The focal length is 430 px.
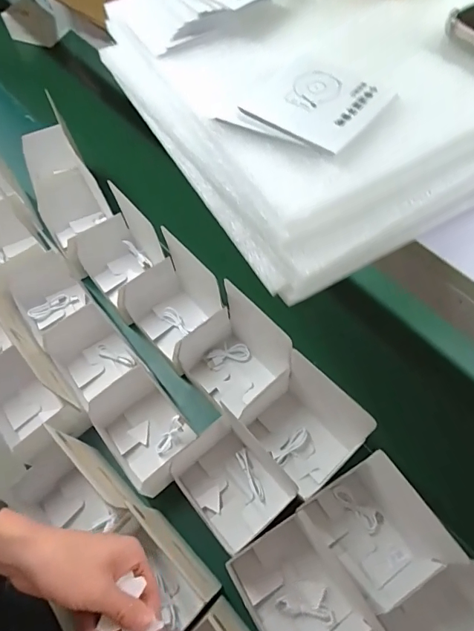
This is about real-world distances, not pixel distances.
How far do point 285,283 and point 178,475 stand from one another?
1.598 feet

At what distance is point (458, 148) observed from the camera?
0.955ft

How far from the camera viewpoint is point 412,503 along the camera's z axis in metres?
0.626

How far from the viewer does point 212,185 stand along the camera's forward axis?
320 millimetres

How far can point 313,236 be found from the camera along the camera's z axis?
0.263 meters

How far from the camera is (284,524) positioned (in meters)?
0.637

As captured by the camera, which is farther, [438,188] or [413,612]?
[413,612]

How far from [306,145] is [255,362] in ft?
1.709

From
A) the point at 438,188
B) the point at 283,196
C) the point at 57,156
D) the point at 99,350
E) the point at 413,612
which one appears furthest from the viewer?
the point at 57,156

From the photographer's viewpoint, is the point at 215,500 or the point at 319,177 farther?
the point at 215,500

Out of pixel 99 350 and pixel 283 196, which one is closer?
pixel 283 196

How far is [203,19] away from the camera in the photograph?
333mm

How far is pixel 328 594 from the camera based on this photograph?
592mm

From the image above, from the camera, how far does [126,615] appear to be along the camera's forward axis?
0.377m

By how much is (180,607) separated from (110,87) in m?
1.351

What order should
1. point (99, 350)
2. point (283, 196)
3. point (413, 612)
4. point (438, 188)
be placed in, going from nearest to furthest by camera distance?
point (283, 196), point (438, 188), point (413, 612), point (99, 350)

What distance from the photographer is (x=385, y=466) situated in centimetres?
64.8

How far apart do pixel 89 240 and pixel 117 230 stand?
6.1 centimetres

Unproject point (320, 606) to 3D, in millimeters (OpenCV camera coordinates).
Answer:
(113, 394, 575)

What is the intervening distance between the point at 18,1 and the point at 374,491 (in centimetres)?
163.8

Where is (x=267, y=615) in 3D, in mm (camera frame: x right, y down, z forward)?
(41, 411, 583)

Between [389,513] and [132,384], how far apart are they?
43.9 cm

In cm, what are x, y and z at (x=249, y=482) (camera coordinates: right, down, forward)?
(1.9, 25.8, 65.6)
